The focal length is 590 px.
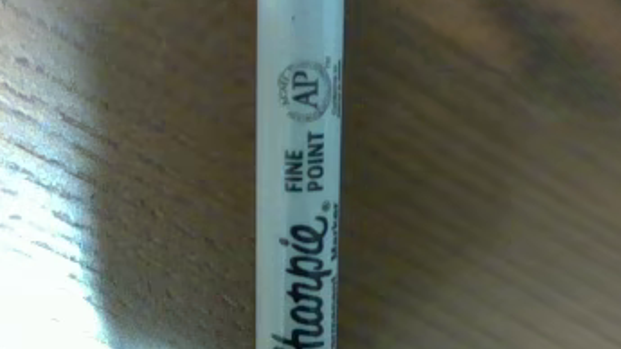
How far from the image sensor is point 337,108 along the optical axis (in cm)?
7.7

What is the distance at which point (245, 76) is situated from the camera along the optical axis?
3.42 inches

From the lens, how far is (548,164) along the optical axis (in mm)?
94

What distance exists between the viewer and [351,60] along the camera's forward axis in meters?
0.087

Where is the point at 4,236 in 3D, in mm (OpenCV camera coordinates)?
(-49, 10, 91)

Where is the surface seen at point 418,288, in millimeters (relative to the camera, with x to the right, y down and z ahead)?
(18, 19, 99)

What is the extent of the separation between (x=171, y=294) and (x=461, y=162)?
52 millimetres

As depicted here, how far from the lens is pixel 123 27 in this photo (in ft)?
0.276

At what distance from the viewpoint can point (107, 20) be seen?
0.084 metres

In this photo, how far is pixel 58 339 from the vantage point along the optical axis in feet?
0.315

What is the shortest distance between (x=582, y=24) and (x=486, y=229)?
0.034 m

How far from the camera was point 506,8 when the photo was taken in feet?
0.286

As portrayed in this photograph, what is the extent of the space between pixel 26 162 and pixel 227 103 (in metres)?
0.032

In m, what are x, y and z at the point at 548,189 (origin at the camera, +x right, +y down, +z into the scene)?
(0.038, 0.003, 0.095)

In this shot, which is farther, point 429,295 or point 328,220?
point 429,295

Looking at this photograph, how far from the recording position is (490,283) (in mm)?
100

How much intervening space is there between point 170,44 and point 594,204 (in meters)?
0.072

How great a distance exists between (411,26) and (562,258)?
0.047 m

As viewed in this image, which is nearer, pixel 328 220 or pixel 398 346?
pixel 328 220

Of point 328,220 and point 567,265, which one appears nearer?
point 328,220
